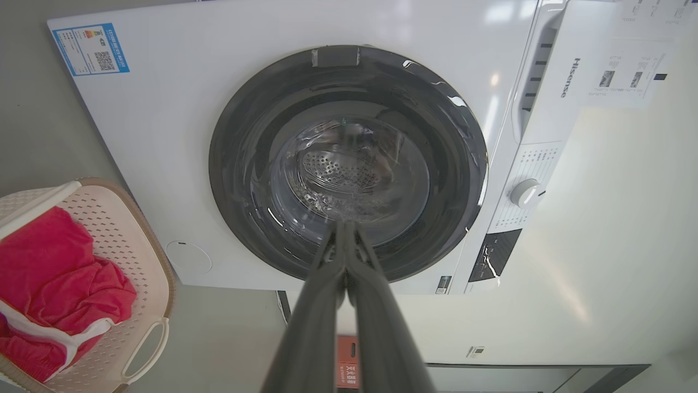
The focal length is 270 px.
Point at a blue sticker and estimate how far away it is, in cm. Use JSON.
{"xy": [91, 49], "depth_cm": 45.5}
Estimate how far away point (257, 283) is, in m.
0.749
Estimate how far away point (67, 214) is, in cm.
44.4
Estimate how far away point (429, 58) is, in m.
0.438
